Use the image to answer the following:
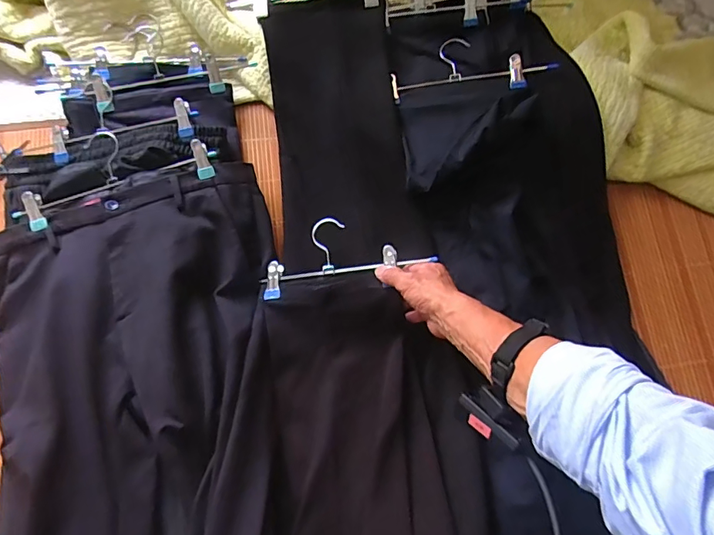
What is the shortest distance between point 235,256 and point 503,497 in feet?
1.50

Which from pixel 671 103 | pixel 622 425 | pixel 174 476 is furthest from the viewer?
pixel 671 103

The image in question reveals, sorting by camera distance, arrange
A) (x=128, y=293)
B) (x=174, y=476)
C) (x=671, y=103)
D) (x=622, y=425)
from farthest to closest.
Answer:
(x=671, y=103), (x=128, y=293), (x=174, y=476), (x=622, y=425)

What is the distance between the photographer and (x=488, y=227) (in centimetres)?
64.2

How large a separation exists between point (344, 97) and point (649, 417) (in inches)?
22.61

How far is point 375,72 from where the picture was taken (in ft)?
2.33

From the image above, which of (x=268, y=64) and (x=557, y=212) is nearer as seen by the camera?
(x=557, y=212)

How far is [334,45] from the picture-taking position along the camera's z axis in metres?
0.69

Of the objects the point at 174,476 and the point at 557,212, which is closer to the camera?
the point at 174,476

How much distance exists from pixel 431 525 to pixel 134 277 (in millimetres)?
481

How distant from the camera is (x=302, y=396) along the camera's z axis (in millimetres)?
602

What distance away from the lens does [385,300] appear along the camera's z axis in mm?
614

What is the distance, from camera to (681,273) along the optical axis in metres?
0.70

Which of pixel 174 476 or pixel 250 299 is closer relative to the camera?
pixel 174 476

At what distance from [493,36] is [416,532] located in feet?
2.30

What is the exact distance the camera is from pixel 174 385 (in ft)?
1.86

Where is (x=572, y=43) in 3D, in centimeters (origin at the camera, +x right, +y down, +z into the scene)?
(37.3, -38.7, 78.2)

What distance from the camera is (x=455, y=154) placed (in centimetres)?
62.9

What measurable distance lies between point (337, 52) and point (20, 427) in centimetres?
65.5

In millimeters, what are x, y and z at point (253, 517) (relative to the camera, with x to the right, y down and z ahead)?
(-120, 292, 538)

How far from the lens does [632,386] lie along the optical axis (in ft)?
1.04

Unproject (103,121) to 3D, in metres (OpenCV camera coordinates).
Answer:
(-0.382, -0.220, 0.704)

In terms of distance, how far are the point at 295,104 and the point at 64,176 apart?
0.35 meters
